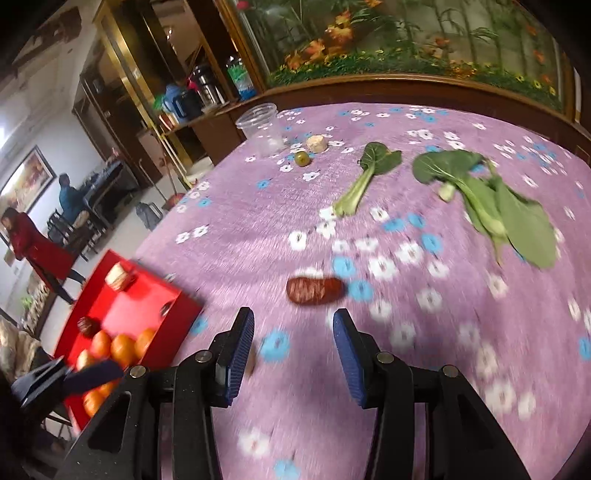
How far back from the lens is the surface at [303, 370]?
5.8 in
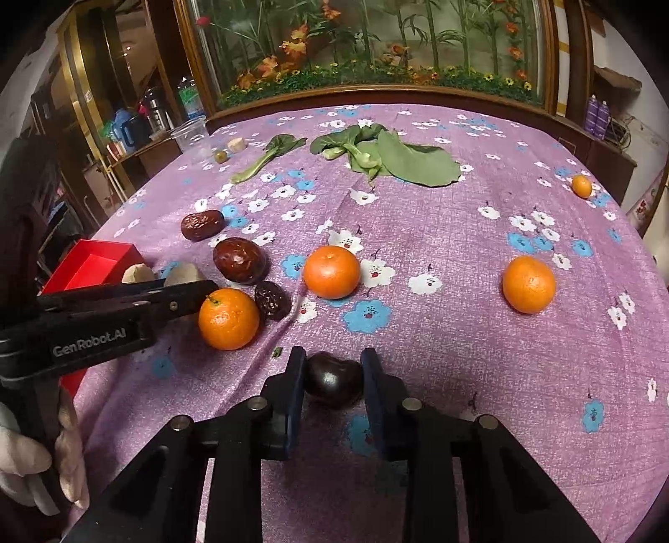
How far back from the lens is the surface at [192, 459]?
2.1 in
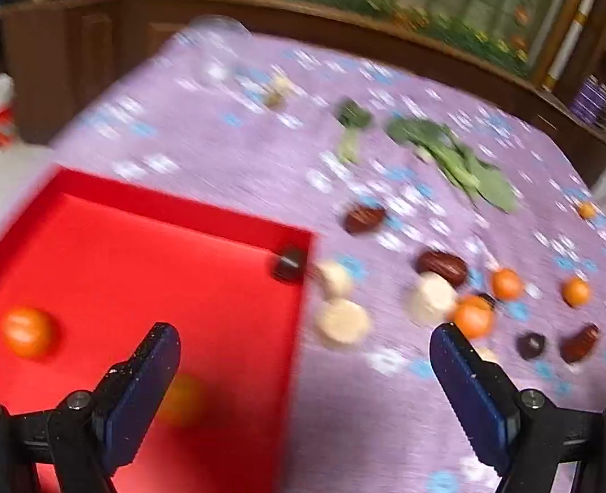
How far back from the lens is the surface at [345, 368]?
8.8 in
